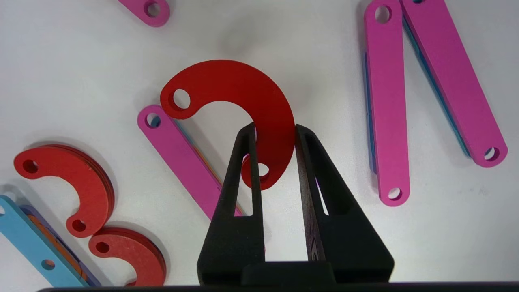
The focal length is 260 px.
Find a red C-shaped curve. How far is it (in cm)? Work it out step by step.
Position in the image: (49, 160)
Edge pixels: (39, 146), (105, 222)
Apparent size = √((105 − 39)² + (222 − 146)²) = 101 px
Real size ≈ 6.5 cm
Distance from the camera = focal length × real size / apparent size = 260 × 6.5 / 101 = 16.7 cm
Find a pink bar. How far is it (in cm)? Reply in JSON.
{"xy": [427, 15], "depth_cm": 14.4}
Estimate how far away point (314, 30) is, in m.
0.16
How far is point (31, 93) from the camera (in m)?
0.17
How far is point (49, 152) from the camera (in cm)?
16.7
